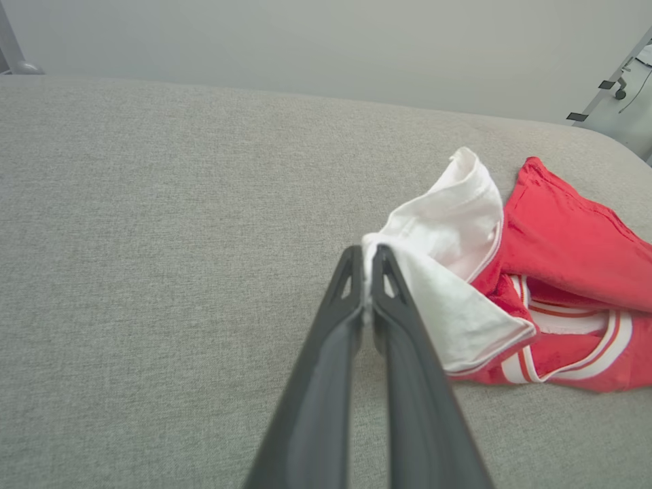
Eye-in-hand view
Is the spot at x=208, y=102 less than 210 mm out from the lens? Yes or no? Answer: No
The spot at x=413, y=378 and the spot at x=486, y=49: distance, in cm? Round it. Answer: I'd say 76 cm.
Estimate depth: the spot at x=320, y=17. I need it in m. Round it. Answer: Somewhere near 0.55 m.
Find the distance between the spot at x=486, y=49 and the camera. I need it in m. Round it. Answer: It's about 0.62 m away.
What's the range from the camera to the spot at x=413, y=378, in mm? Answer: Depth: 65 mm.
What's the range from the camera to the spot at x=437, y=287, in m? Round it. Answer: 0.12 m, roughly.
